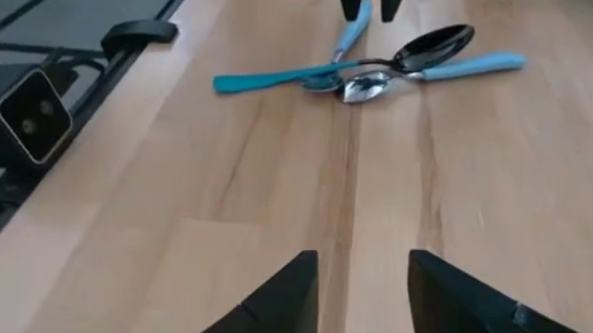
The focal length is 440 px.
Which way should the blue handle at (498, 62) slide to get closer to the centre of the photo, right or left?
A: right
B: left
B
To come at the blue handle from its side facing away from the gripper, should you approach it from its left or right, in the camera's view?
A: left
B: right
B
